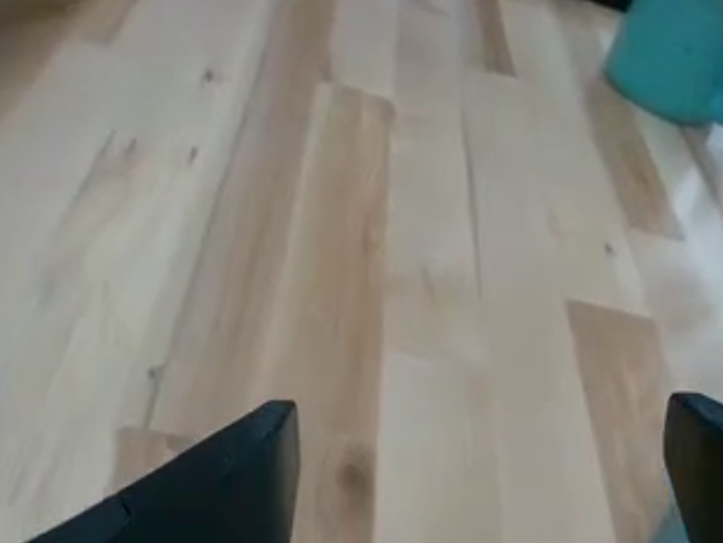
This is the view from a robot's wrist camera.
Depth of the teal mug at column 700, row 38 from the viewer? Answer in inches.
19.8 inches
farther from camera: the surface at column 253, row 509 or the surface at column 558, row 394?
the surface at column 558, row 394
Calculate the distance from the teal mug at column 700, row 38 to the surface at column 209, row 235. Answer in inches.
14.7 inches
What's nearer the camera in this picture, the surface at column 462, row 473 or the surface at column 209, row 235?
the surface at column 462, row 473
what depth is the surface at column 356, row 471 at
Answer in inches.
10.0 inches
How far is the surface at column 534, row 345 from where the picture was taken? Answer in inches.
12.7 inches
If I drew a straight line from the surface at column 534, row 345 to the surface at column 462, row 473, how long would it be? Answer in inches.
3.2 inches
